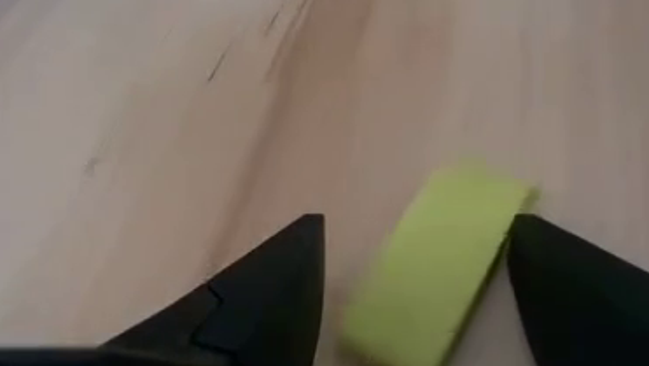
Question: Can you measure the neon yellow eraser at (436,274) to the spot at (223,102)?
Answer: Just about 7.3 cm.

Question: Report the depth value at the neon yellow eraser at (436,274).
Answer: That's 10.6 cm.

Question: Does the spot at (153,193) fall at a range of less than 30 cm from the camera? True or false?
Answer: true

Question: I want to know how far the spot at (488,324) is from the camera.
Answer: Depth: 10.0 cm.

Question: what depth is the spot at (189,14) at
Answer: Roughly 17.3 cm.

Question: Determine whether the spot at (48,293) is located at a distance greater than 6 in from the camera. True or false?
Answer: false

